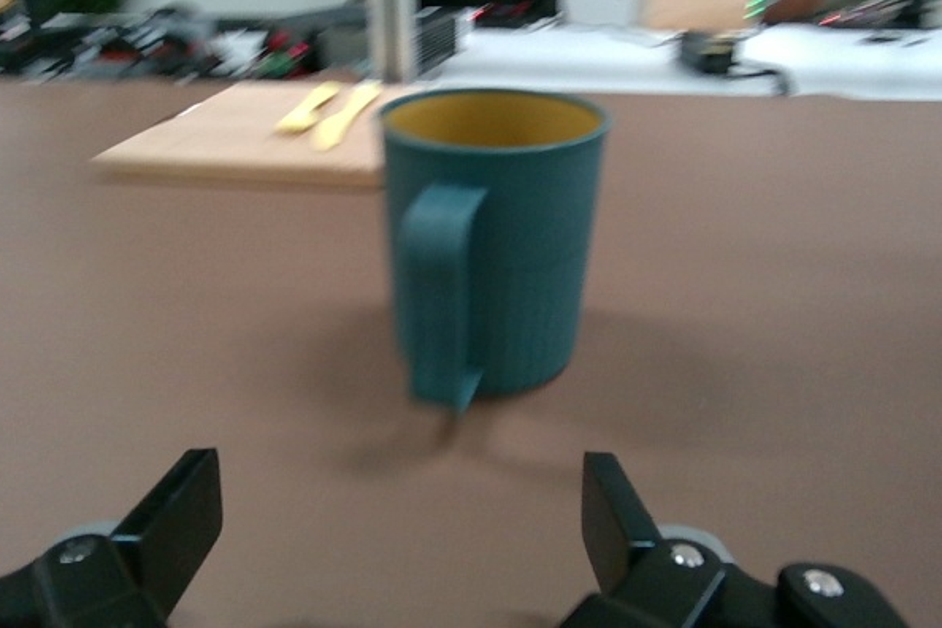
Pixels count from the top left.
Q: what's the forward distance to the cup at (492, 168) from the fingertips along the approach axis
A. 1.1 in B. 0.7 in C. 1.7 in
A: A. 1.1 in
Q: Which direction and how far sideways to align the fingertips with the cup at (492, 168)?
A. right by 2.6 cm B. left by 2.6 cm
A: A. right by 2.6 cm
